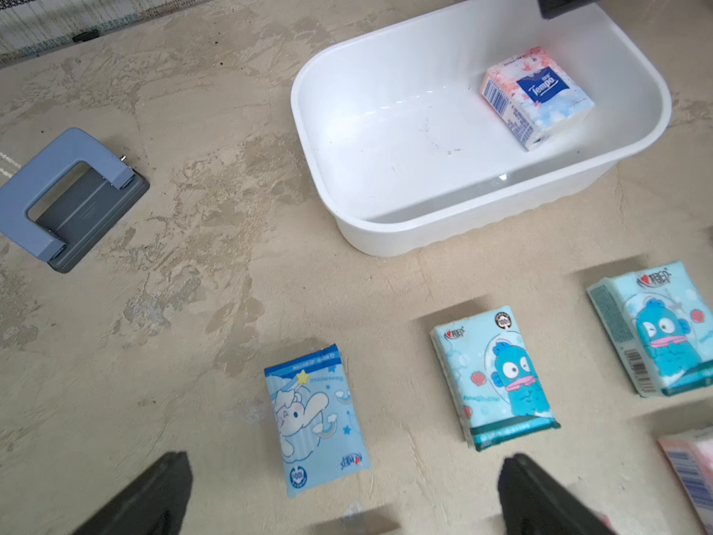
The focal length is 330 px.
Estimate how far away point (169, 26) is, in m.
0.381
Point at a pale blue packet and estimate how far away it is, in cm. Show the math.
Pixel: (325, 453)
Endpoints: (278, 430), (354, 409)
Apparent size = sqrt((354 - 278)^2 + (430 - 409)^2) = 79 px
True size: about 4.8 cm
Distance = focal length * true size / apparent size = 330 * 4.8 / 79 = 20.1 cm
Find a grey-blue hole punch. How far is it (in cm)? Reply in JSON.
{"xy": [58, 238], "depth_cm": 27.1}
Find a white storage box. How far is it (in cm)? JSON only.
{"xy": [422, 169], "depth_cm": 28.0}
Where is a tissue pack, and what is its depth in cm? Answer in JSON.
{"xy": [675, 350], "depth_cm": 19.5}
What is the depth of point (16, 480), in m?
0.229
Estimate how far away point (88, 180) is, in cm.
28.9
